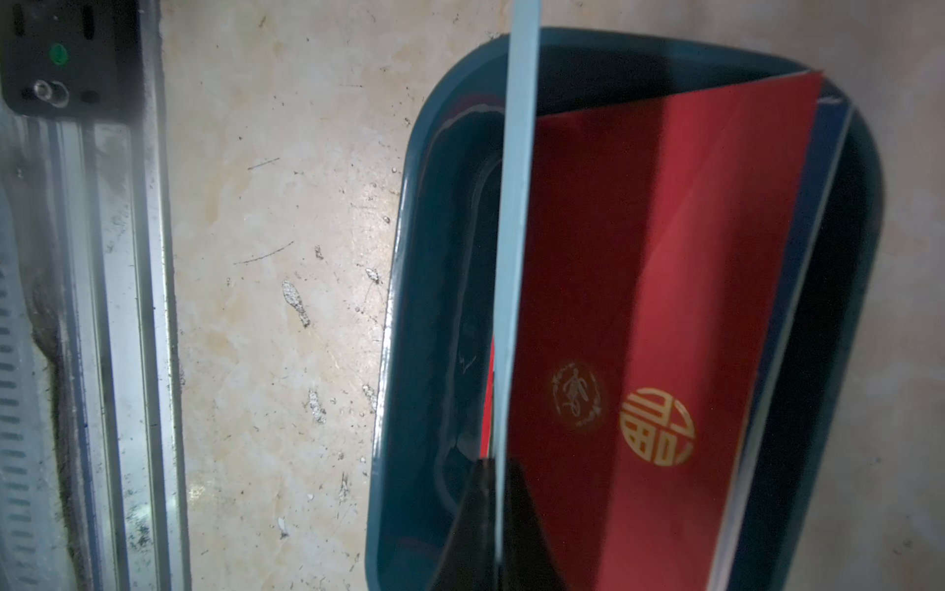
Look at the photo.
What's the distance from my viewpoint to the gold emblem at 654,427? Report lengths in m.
0.114 m
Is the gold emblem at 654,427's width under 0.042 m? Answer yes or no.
yes
